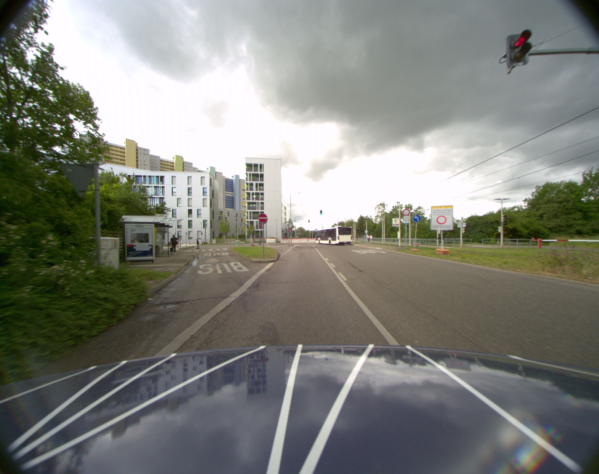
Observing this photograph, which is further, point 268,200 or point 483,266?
point 268,200

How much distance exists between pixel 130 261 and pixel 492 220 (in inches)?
1853

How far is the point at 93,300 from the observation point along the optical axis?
12.6ft

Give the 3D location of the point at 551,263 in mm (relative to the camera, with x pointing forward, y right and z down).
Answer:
(7078, 8435, 810)

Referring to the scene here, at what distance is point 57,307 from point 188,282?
517 cm

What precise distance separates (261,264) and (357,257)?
22.6ft

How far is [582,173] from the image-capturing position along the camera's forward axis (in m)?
42.2

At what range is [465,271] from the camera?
851 centimetres

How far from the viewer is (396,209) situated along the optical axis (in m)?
55.6

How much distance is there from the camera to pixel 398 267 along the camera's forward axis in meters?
10.1

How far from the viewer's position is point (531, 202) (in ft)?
153

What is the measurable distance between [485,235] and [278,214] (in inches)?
1863

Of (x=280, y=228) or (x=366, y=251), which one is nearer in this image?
(x=366, y=251)

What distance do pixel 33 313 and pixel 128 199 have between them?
1489cm

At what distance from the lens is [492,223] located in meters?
34.8

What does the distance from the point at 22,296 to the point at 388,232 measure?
214 ft

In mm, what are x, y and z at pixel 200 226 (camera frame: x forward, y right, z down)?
(54517, -25994, -3465)

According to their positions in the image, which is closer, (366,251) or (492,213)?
(366,251)

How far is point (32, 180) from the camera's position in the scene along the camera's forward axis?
168 inches

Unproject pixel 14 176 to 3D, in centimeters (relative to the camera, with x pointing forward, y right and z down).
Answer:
(414, -563, -123)

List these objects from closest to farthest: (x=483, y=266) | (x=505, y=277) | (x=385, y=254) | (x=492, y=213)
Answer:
1. (x=505, y=277)
2. (x=483, y=266)
3. (x=385, y=254)
4. (x=492, y=213)

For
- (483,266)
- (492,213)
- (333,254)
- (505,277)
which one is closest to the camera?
(505,277)

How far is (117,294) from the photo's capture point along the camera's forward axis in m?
4.55
